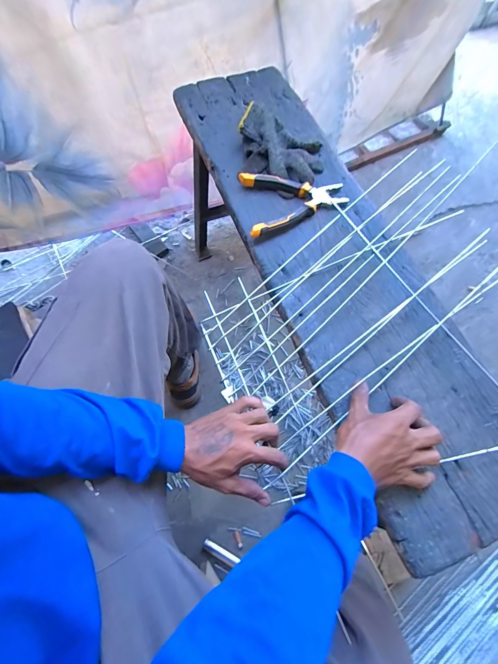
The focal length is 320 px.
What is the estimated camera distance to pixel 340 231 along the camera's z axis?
56.3cm

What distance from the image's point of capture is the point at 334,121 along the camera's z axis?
105.6cm

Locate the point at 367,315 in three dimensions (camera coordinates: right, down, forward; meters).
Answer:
(0.189, -0.026, 0.509)

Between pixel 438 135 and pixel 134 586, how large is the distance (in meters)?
1.571

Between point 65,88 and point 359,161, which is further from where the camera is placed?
point 359,161

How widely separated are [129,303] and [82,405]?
0.436 feet

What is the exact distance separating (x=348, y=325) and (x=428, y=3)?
1.047 meters

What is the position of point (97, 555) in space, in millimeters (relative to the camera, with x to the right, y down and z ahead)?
(-161, 237, 338)

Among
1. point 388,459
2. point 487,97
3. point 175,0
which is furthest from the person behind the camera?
point 487,97

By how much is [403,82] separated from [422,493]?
1248 mm

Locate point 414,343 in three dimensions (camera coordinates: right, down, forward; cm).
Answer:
(23.8, 1.7, 45.6)

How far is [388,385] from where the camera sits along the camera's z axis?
0.466 meters

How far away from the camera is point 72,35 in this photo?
636 millimetres

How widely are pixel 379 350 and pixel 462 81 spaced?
5.189 feet

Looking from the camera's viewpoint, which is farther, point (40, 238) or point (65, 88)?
point (40, 238)

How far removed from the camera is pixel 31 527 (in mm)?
268

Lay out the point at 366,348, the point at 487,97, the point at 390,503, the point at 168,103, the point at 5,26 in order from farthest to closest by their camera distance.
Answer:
the point at 487,97 > the point at 168,103 > the point at 5,26 > the point at 366,348 > the point at 390,503

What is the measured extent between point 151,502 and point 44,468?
0.422ft

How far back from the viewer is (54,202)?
87.0cm

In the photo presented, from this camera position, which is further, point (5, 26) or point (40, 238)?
point (40, 238)

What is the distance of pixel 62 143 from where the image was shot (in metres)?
0.708

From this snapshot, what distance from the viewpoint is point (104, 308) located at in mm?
395

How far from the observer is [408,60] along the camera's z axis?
39.40 inches
